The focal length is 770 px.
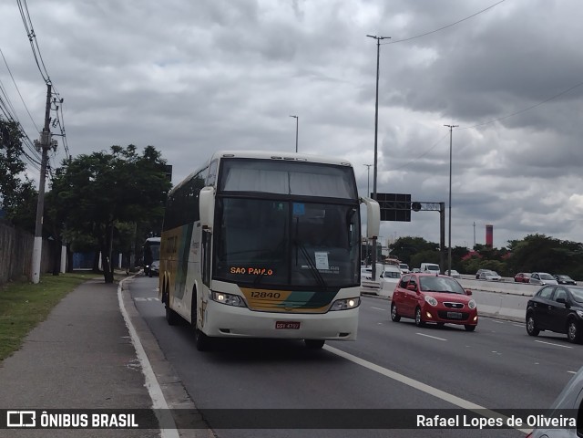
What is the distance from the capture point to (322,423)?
8.48m

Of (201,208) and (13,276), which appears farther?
(13,276)

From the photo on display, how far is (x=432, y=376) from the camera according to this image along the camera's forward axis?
12328 mm

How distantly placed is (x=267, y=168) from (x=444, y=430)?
6602 millimetres

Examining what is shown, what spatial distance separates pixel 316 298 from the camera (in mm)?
13039

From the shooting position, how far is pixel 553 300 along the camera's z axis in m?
21.5

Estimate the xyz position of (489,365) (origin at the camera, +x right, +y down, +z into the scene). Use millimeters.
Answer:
(3646, 2690, 14164)

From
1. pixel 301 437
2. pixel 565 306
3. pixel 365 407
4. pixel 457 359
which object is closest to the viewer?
pixel 301 437

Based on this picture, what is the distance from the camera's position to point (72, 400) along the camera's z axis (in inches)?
368

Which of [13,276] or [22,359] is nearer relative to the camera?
[22,359]

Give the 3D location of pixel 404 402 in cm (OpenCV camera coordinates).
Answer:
(144, 234, 980)

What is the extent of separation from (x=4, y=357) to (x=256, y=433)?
20.7ft

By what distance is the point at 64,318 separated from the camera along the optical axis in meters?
20.9

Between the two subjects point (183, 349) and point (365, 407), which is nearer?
point (365, 407)

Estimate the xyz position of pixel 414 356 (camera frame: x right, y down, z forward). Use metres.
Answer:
(2.39, 2.68, 15.05)

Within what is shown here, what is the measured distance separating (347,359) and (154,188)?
33.2m

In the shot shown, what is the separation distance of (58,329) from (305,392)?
30.3ft

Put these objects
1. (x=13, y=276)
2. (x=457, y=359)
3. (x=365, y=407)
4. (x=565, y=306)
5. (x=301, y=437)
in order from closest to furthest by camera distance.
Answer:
(x=301, y=437) → (x=365, y=407) → (x=457, y=359) → (x=565, y=306) → (x=13, y=276)

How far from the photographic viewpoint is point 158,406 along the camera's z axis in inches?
364

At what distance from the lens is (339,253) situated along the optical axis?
13328 mm

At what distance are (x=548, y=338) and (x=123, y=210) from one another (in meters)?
30.0

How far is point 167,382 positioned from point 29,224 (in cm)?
5084

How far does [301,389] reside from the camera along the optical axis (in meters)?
10.8
